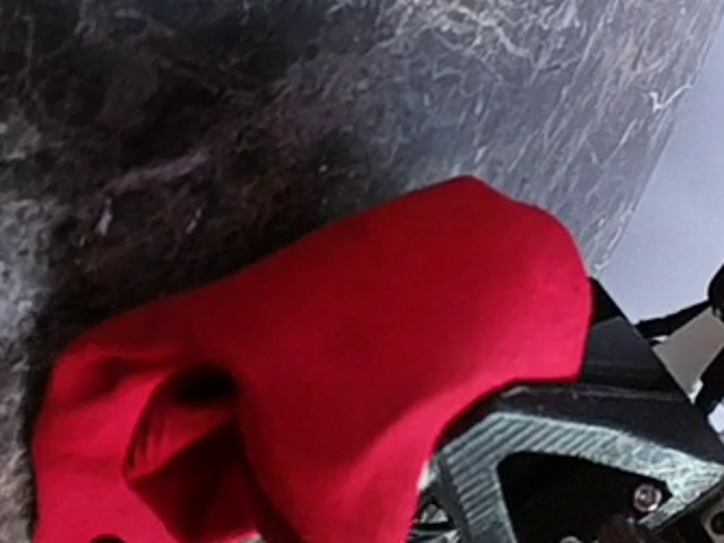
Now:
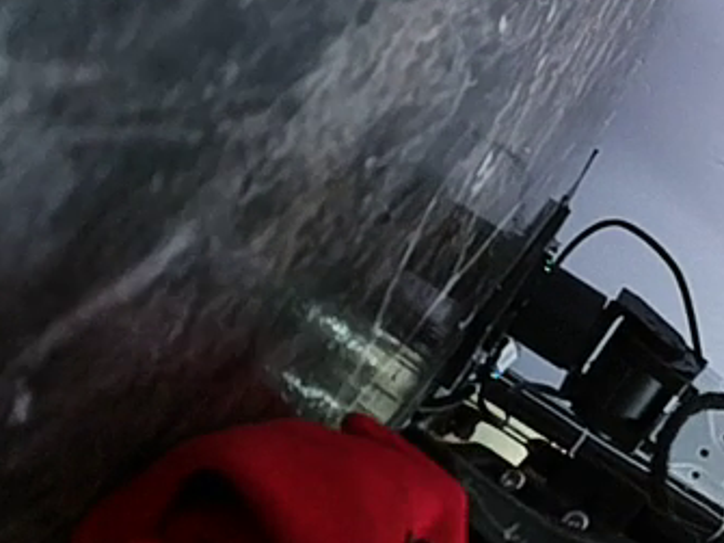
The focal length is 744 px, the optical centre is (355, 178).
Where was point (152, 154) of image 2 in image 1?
[192, 89]
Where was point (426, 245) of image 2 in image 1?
hidden
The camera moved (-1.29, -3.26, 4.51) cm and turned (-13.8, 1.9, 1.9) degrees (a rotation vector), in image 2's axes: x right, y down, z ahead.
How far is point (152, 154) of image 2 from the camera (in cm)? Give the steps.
Match in image 1: (192, 89)
Lens distortion: small
With the camera's turn undone = (192, 89) rotated by (13.8, -1.9, -1.9) degrees = (149, -97)
Parallax in y = -97 - 154 = -251 px
Pixels from centre = -97 - 178 = -275 px
Depth = (focal length × move down - pixels from centre × move ahead) / parallax = (744 × (-3.26) - (-275) × 4.51) / (-251) = (-2425.44 - (-1240.25)) / (-251) = -1185.19 / (-251) = 4.7 cm
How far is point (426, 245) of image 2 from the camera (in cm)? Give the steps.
Match in image 1: hidden, so can't triangulate
Estimated depth ≈ 15.3 cm
